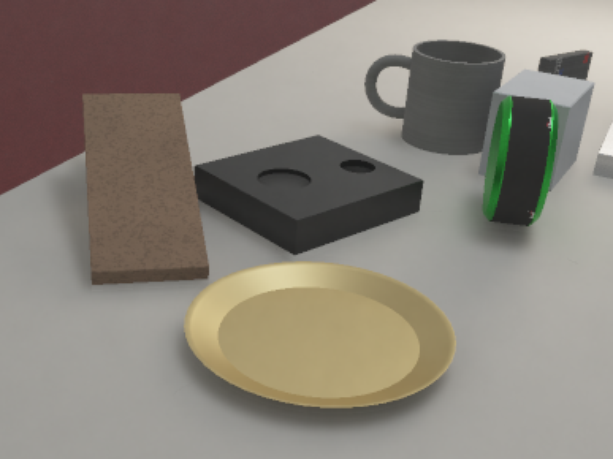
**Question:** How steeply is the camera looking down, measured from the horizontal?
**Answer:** Around 26 deg

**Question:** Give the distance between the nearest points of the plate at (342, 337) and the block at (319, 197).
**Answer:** Around 2.7 centimetres

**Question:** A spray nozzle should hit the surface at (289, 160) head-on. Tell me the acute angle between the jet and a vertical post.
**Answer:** Around 1 deg

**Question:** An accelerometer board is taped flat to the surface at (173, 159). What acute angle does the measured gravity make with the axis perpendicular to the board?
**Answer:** Around 18 deg

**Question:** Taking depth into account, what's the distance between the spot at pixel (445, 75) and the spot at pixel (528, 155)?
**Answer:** Around 16.4 centimetres

